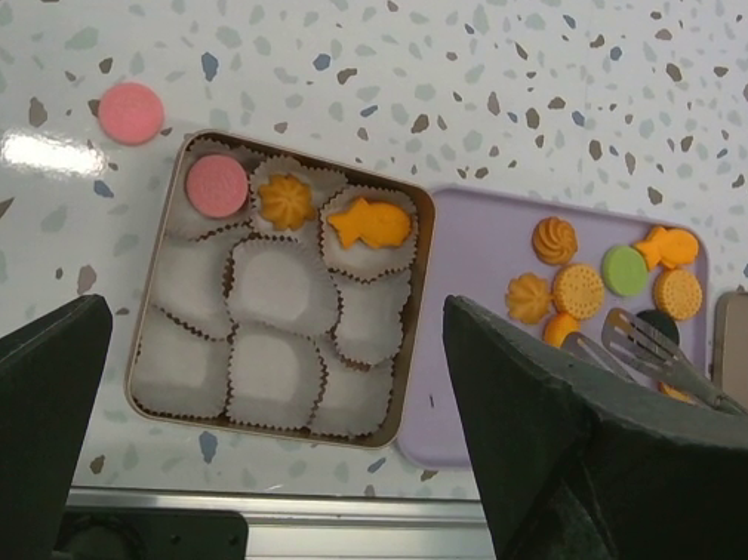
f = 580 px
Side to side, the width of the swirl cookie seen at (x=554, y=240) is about 3.9 centimetres.
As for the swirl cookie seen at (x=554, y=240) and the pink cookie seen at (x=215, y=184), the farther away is the swirl cookie.
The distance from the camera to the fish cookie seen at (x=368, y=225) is 43.4 centimetres.
